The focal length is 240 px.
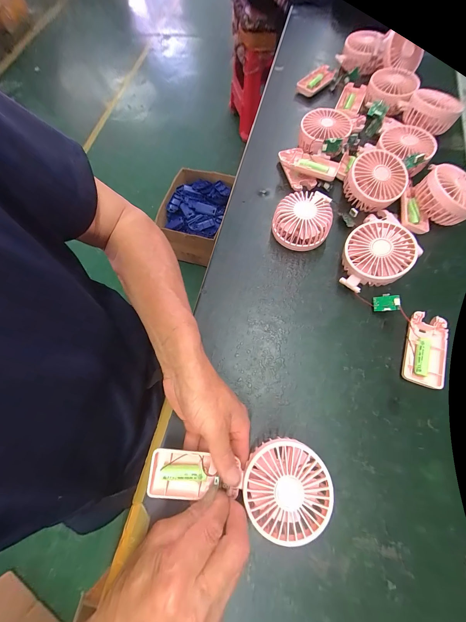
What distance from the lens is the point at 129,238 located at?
0.975ft

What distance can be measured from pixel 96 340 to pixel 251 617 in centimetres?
31.7

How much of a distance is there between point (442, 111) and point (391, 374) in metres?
0.468

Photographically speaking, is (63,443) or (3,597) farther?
(3,597)

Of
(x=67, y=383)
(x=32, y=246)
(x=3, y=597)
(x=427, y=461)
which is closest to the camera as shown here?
(x=32, y=246)

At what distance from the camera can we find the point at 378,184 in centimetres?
37.9

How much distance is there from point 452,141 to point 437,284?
0.334 m

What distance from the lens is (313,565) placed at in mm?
249

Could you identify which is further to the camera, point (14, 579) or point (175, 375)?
point (14, 579)

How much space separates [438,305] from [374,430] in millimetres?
203

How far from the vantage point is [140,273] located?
298mm

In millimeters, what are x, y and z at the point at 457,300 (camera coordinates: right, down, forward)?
(321, -15, 346)

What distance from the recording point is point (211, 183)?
1099 millimetres

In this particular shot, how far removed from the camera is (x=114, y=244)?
1.022 ft

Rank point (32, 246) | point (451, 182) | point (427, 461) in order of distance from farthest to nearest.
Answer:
point (451, 182), point (427, 461), point (32, 246)

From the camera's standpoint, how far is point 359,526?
0.260 m

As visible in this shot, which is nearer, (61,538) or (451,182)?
(451,182)

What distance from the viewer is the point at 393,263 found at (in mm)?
328

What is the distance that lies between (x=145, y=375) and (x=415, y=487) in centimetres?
35.5

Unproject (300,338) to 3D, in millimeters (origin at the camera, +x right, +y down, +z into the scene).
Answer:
(94, 38, 337)

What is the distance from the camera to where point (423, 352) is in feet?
1.017

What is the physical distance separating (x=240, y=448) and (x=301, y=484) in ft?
0.223

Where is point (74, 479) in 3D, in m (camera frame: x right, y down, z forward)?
(-0.166, 0.177, 0.254)
